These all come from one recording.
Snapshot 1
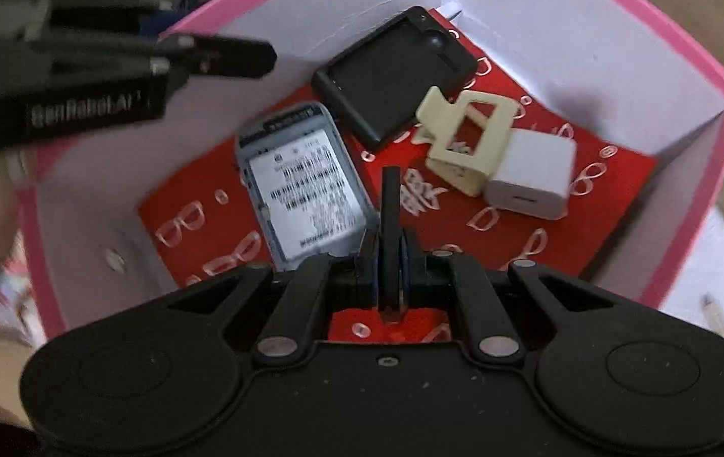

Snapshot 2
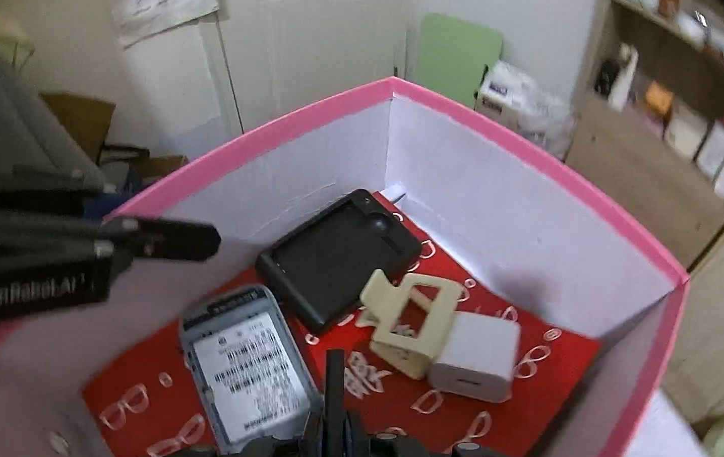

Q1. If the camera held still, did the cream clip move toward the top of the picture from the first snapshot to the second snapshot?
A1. no

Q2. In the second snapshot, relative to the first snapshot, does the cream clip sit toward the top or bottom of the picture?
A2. bottom

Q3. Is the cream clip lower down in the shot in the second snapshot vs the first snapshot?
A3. yes

